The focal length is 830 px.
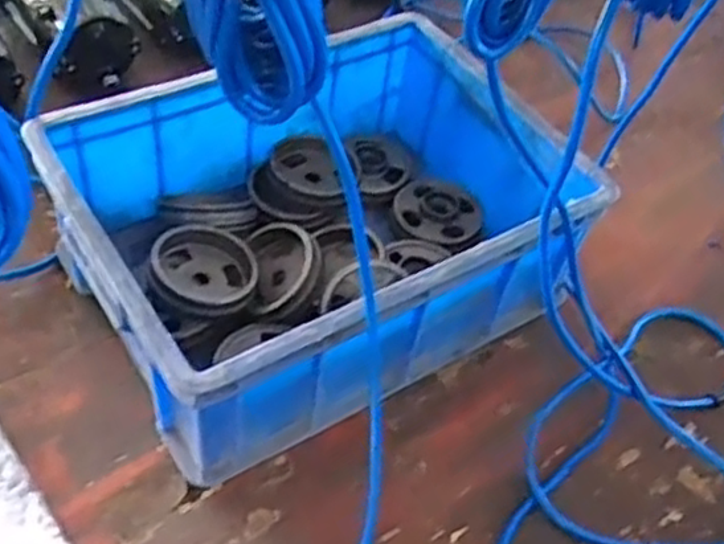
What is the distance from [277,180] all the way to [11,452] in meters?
0.33

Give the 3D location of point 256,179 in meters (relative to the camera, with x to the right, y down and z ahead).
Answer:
(-0.101, -0.088, 0.797)

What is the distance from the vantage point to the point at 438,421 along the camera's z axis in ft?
2.27

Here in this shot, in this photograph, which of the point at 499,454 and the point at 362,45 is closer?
the point at 499,454

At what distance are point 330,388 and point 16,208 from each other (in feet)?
1.20

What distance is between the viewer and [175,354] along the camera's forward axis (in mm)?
538

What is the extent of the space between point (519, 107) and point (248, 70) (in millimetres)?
428

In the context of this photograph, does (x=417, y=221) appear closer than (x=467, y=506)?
No

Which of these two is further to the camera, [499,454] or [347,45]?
[347,45]

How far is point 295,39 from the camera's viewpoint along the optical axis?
14.31 inches

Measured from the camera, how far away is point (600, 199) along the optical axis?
0.70 meters

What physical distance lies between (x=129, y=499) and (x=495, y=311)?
1.101ft

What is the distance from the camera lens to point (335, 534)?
2.073 feet

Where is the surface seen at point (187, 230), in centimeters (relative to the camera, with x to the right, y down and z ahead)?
(-15.0, -3.5, 71.5)

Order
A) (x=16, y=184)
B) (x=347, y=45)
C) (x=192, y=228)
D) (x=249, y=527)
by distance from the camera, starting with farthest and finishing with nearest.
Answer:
(x=347, y=45)
(x=192, y=228)
(x=249, y=527)
(x=16, y=184)

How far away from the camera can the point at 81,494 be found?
0.62m

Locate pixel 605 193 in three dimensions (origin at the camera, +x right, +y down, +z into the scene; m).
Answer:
(0.203, -0.065, 0.695)

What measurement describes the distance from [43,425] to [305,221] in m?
0.29

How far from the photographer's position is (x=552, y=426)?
0.69 meters

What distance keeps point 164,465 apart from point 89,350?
0.14 meters

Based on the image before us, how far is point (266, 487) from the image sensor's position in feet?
2.13

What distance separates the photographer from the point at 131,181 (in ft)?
2.48

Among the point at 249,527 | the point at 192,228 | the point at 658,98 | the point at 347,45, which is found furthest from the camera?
the point at 658,98
